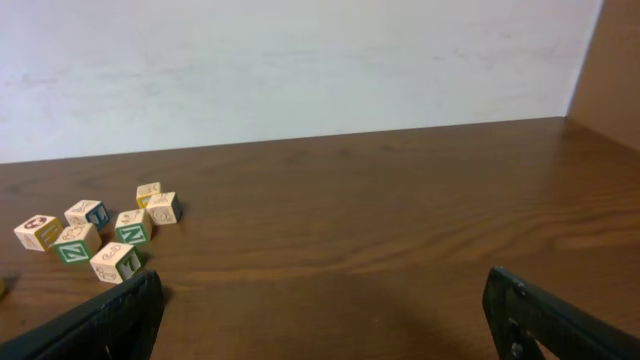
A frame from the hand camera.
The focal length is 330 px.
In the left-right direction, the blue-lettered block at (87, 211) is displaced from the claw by 27.9 centimetres left.
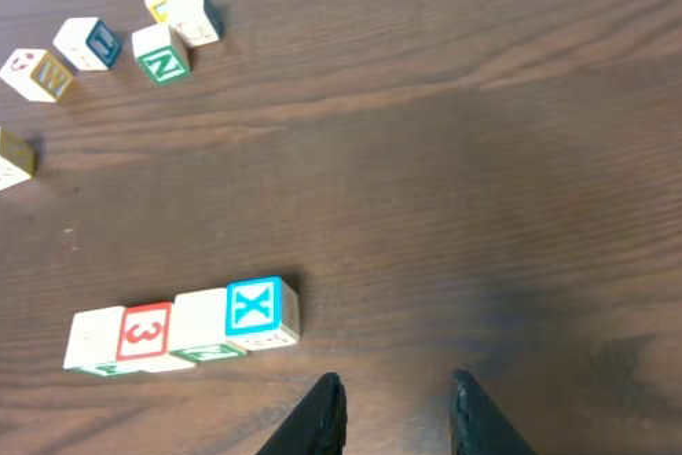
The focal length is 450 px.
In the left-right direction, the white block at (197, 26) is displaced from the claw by 15.6 centimetres left.
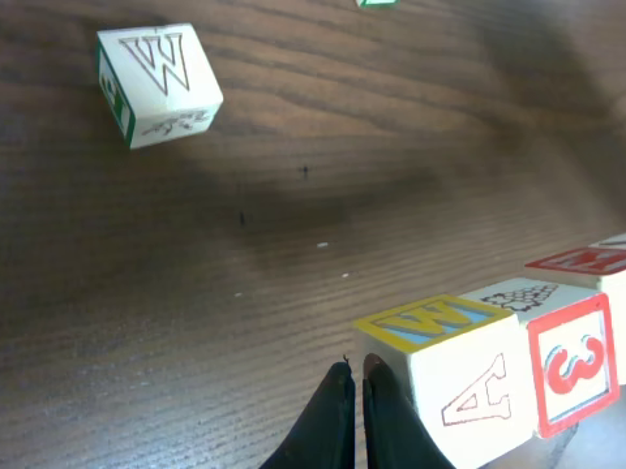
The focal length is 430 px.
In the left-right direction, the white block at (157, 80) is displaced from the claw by 6.6 centimetres left.
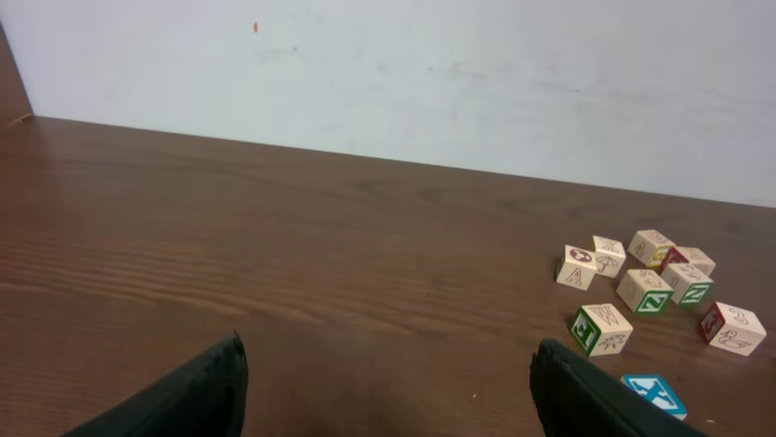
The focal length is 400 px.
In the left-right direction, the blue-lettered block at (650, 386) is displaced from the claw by 17.7 centimetres right.
